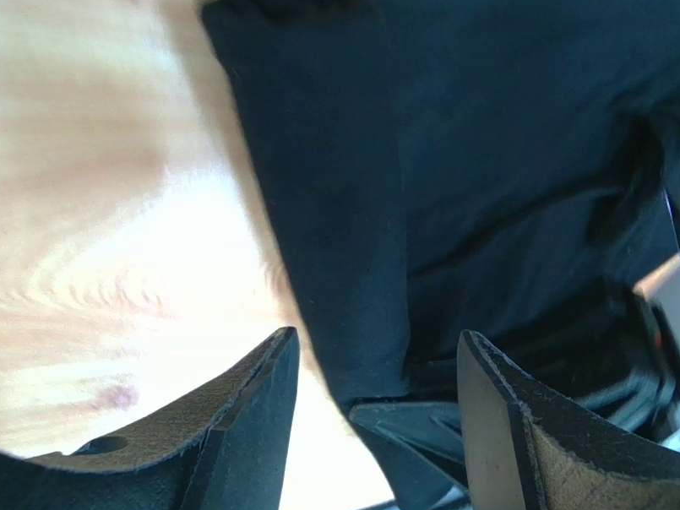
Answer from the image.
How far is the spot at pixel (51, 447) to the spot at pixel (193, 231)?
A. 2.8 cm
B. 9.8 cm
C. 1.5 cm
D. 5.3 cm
B.
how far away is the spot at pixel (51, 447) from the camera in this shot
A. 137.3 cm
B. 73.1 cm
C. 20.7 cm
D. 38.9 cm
C.
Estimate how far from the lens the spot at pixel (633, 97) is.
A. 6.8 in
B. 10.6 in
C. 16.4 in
B.
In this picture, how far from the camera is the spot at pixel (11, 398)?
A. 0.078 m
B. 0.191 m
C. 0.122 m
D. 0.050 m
B.
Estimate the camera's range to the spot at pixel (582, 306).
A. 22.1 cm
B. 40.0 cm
A.
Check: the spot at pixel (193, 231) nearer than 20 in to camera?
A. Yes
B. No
A.
